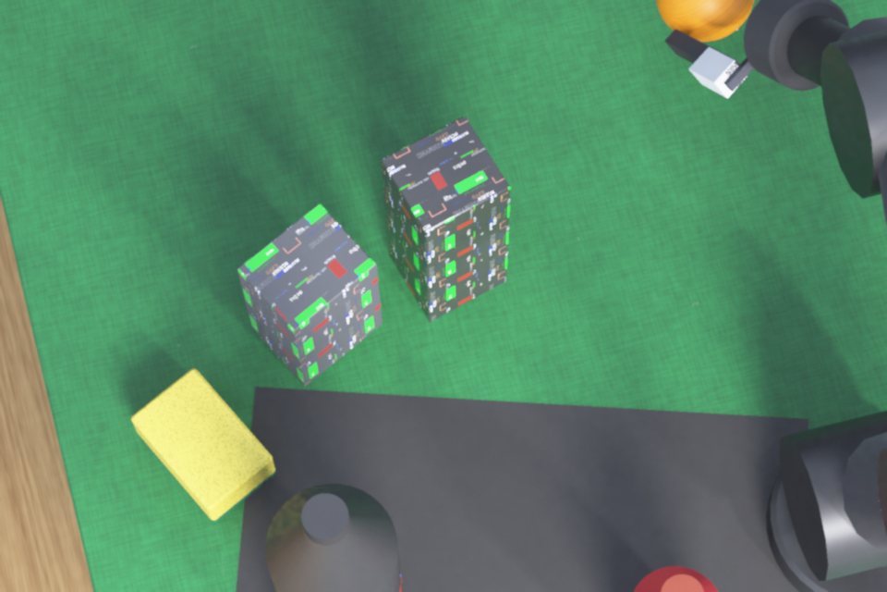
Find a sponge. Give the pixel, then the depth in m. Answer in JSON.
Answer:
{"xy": [204, 445], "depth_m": 1.812}

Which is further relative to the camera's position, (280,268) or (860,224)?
(860,224)

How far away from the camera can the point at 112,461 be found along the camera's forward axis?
1.850m

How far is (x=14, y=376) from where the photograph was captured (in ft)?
8.644

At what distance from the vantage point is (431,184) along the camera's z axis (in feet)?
5.651

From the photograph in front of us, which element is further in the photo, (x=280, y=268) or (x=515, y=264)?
(x=515, y=264)

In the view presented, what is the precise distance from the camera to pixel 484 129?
1.946 metres

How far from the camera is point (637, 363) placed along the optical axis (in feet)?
6.150

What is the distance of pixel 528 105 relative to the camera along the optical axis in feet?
6.408

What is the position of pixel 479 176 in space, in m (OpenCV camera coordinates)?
(0.026, -0.086, 1.724)

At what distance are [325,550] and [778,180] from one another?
586 mm

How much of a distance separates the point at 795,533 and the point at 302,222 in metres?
0.432

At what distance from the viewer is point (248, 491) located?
1.828 m

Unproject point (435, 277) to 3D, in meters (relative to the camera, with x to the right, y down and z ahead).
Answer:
(-0.006, -0.014, 1.803)

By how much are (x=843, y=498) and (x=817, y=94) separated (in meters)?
0.416

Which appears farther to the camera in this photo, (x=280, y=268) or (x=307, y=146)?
(x=307, y=146)

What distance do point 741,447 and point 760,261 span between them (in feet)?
0.511

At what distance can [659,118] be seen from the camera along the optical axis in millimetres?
1948
